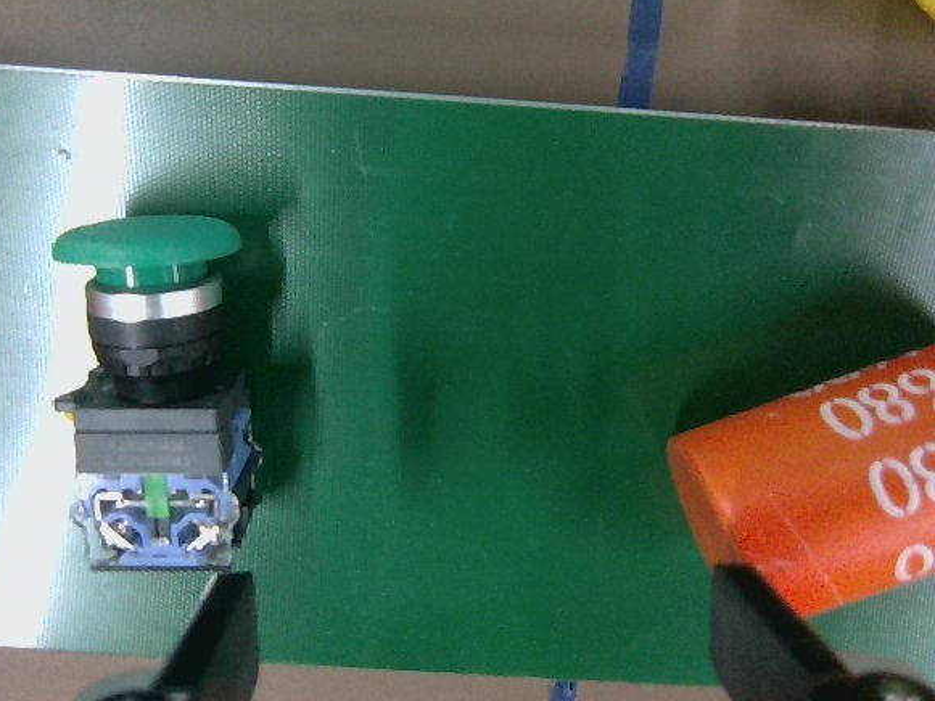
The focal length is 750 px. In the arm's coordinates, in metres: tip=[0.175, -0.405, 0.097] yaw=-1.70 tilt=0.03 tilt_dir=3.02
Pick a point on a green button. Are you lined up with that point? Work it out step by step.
Green button: pixel (135, 251)
Spot straight below the gripper: (469, 522)
Error right in the image ~ -0.069 m
Error up in the image ~ 0.073 m
Image right, in the arm's axes = (cos(yaw), sin(yaw)) = (cos(-1.70), sin(-1.70)) = (-0.129, -0.992)
Image up, in the arm's axes = (-sin(yaw), cos(yaw)) = (0.992, -0.129)
Move = error right * image right + error up * image up = -0.069 * (-0.129, -0.992) + 0.073 * (0.992, -0.129) = (0.081, 0.059) m
New position = tip + move = (0.175, -0.405) + (0.081, 0.059) = (0.256, -0.346) m
Length of the move = sqrt(0.081**2 + 0.059**2) = 0.100 m
Lined up (within 0.02 m)? 0.100 >= 0.02, so no
